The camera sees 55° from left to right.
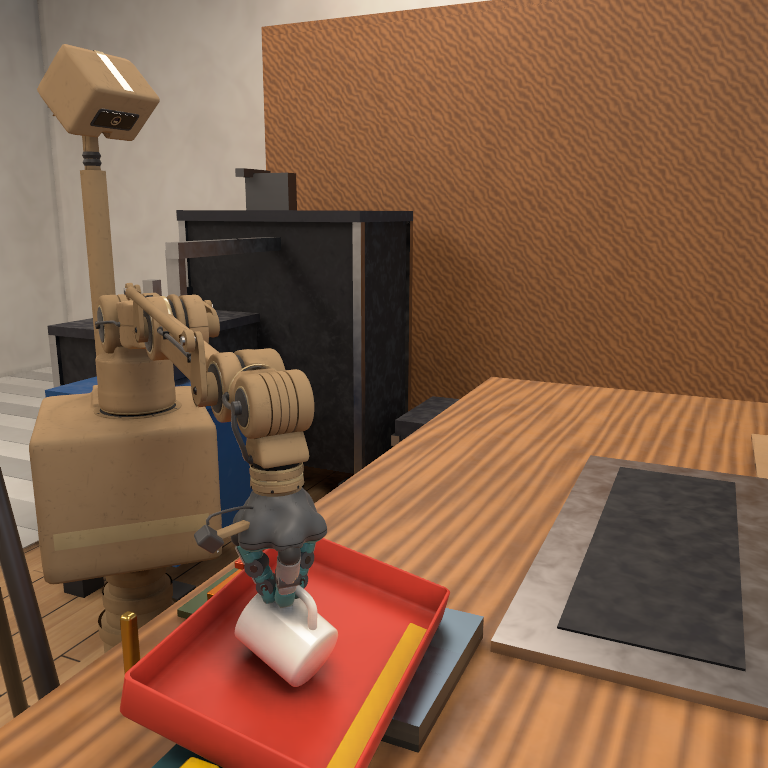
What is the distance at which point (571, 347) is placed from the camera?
3749 millimetres

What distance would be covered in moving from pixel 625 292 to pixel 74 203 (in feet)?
16.428

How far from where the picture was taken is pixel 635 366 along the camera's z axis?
11.940 feet

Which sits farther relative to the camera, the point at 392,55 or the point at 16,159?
the point at 16,159

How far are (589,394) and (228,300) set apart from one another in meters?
1.851

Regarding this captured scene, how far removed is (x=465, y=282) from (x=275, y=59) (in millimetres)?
1656

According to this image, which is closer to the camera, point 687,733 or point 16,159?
point 687,733

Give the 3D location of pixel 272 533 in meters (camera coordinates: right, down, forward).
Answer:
(-0.120, 0.161, 0.788)

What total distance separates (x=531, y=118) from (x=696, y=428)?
2.055m

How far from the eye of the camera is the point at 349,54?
3.909 meters

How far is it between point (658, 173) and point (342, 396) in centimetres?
180.8

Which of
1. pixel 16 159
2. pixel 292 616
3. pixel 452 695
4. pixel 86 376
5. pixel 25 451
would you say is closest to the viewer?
pixel 292 616

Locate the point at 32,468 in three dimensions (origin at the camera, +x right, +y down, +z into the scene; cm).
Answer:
(-63.1, 15.2, 131.2)

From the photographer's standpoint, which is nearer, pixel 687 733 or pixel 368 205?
pixel 687 733

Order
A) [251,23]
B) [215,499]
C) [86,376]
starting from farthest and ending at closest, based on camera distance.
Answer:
[251,23]
[86,376]
[215,499]

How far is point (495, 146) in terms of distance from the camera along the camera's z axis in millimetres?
3696

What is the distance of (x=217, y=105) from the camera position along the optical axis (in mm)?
5675

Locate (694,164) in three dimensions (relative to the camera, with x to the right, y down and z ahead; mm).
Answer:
(1422, -1005, 3347)

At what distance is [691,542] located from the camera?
4.423 feet

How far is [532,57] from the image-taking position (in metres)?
3.536

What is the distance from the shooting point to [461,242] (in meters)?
3.872

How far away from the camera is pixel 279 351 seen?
11.506 ft

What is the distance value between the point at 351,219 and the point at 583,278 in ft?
4.096
